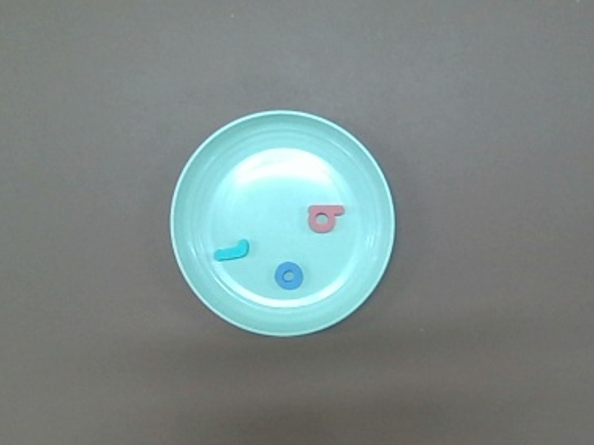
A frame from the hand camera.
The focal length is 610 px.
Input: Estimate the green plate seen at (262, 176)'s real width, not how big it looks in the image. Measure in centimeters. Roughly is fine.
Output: Just about 20 cm.
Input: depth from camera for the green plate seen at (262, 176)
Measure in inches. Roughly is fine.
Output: 22 in from the camera.
